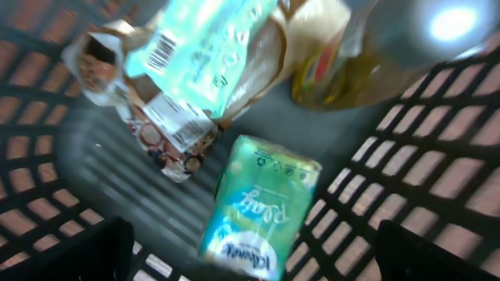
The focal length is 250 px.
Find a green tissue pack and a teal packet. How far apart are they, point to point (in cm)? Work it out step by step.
Green tissue pack: at (258, 206), depth ~ 13.4 cm
Teal packet: at (206, 47), depth ~ 17.7 cm
Difference in the image plane ~ 10.6 cm
Depth difference = 17.7 - 13.4 = 4.3 cm
Distance = sqrt(difference in the image plane**2 + depth difference**2) = sqrt(10.6**2 + 4.3**2) = 11.4 cm
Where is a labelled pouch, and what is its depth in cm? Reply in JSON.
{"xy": [168, 136], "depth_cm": 21.7}
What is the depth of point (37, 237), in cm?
18.4
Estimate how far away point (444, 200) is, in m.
0.14
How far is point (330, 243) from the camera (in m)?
0.19
